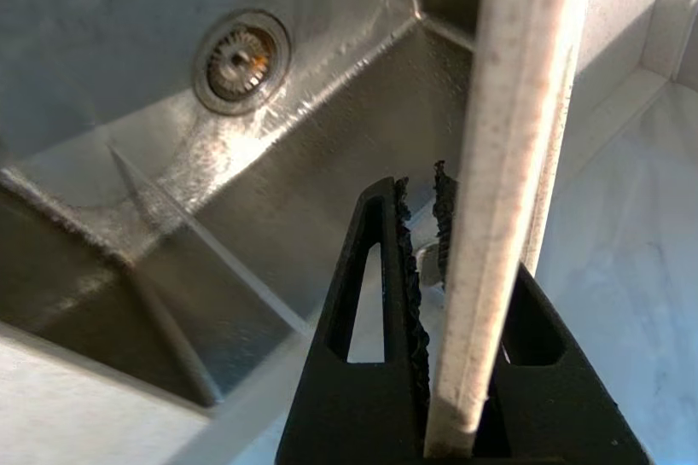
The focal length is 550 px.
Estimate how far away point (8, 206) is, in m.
0.45
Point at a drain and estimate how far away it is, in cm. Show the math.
Location: (241, 65)
Opposite edges: (228, 114), (254, 11)
Span in pixels = sqrt((254 - 228)**2 + (114 - 11)**2) = 106 px
Actual span ~ 11.2 cm
Depth = focal length * actual span / span in pixels = 550 * 11.2 / 106 = 58.1 cm
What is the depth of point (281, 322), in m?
0.56
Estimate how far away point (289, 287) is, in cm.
57.7
